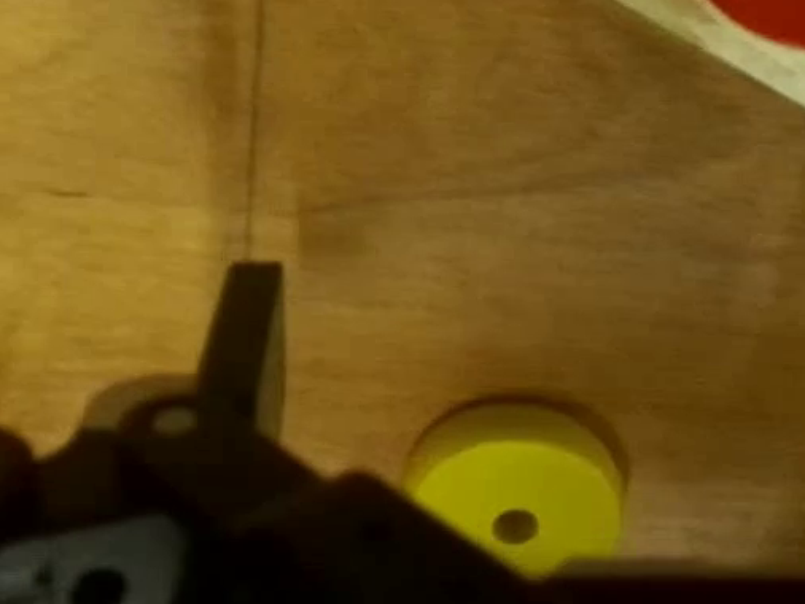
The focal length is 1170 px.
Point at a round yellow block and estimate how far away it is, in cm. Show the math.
Location: (513, 469)
Opposite edges: (439, 422), (618, 542)
Size in the image = √((618 - 439)² + (542 - 422)²) = 216 px
True size ≈ 3.7 cm
Depth = focal length × true size / size in the image = 1170 × 3.7 / 216 = 20.0 cm
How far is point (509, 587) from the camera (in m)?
0.085
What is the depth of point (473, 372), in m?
0.192
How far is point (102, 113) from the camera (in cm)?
17.3
